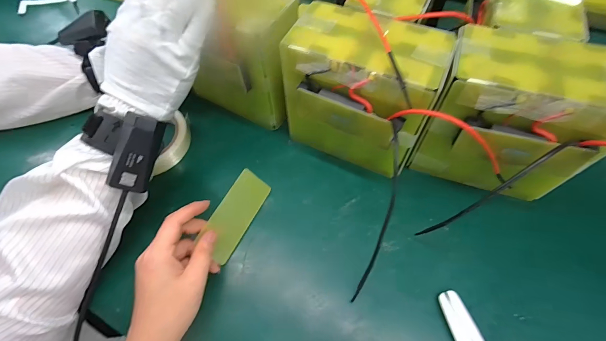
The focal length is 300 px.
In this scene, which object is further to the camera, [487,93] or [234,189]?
[234,189]

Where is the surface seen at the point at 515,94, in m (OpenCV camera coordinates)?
(0.163, -0.059, 0.228)

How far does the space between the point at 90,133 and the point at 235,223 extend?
16.3 cm

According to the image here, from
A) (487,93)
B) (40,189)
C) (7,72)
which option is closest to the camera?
(487,93)

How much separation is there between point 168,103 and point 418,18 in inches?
9.98

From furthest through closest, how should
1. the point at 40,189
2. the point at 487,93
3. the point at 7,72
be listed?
the point at 7,72 > the point at 40,189 > the point at 487,93

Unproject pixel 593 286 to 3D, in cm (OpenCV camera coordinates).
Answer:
(39.2, 15.7, 40.2)

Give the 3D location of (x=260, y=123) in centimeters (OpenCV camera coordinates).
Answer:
(-5.7, -6.3, 40.1)

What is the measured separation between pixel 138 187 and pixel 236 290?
13.3 cm

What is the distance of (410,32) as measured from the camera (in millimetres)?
262

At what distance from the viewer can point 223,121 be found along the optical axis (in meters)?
0.41

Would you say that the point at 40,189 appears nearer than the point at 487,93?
No

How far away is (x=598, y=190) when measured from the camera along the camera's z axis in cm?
37.5

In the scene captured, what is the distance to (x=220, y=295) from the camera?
28.6cm

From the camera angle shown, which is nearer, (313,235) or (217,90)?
(313,235)

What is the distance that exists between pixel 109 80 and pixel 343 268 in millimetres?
297

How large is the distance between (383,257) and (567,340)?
0.35m

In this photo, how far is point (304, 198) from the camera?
0.35 meters

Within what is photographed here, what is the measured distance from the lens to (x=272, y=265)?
308mm

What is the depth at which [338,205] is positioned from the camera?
0.34m

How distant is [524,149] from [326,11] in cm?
21.5

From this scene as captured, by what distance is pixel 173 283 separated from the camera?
0.25 m

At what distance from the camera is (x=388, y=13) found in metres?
0.28
